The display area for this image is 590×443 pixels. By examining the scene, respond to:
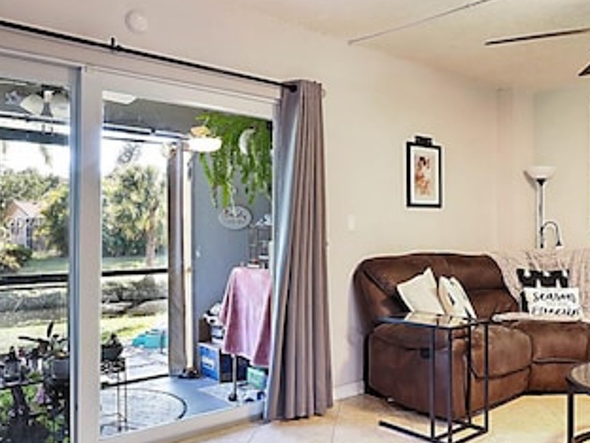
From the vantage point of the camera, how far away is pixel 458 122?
16.9 ft

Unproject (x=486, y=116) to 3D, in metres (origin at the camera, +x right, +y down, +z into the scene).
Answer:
(1.84, -1.01, 5.40)

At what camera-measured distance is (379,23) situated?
388 cm

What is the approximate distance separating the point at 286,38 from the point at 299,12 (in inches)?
10.9

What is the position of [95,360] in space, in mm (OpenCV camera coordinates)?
(-1002, 722, 3300)

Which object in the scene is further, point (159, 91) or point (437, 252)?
point (437, 252)

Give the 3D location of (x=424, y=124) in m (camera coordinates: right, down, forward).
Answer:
(1.10, -0.82, 4.84)

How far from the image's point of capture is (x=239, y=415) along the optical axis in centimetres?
383

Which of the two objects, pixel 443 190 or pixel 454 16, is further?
pixel 443 190

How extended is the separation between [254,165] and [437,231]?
1.82 metres

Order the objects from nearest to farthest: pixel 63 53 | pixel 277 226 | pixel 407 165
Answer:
pixel 63 53 < pixel 277 226 < pixel 407 165

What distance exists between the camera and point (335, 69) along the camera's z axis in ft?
14.0

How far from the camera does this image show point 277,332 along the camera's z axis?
3.77 meters

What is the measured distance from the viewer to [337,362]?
167 inches

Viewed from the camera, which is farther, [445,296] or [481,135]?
[481,135]

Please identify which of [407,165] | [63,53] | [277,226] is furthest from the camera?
[407,165]

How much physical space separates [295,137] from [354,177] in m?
0.72

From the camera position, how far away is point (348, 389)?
428 cm

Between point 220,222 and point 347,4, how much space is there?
1569 mm

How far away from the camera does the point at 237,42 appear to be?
3792 mm

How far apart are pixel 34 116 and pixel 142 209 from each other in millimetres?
705

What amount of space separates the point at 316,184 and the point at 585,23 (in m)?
2.07

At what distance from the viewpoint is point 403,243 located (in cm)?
469
